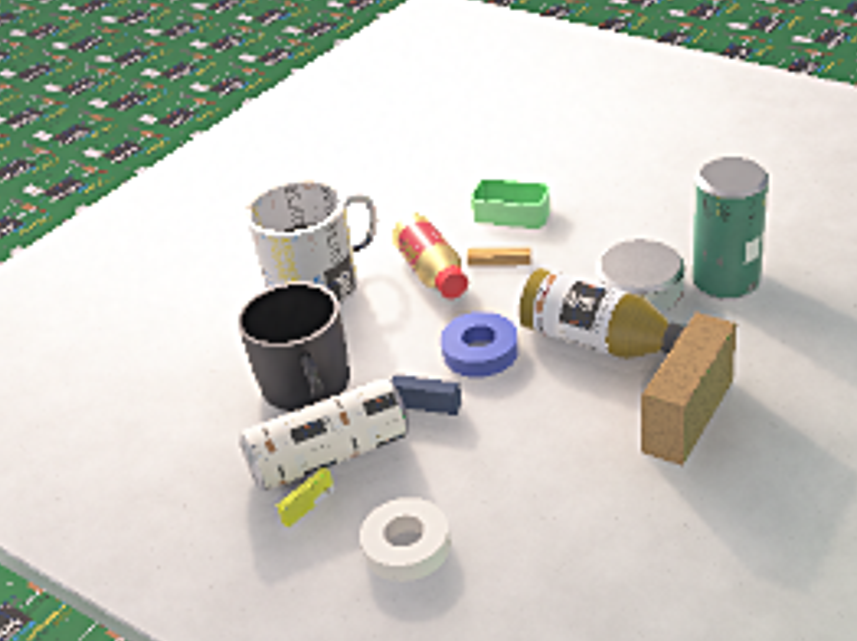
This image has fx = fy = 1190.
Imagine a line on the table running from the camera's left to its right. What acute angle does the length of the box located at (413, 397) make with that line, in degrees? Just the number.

19

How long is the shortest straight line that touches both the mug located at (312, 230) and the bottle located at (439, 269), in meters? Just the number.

0.015

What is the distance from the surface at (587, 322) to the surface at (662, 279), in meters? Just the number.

0.100

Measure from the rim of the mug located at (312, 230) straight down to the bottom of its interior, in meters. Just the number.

0.088

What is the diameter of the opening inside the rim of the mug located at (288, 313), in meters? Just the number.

0.082

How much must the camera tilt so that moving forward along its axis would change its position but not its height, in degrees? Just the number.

38

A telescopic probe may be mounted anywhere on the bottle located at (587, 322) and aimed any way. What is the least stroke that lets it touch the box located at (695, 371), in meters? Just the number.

0.012

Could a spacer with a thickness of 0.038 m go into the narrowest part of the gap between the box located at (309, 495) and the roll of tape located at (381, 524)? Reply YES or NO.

YES

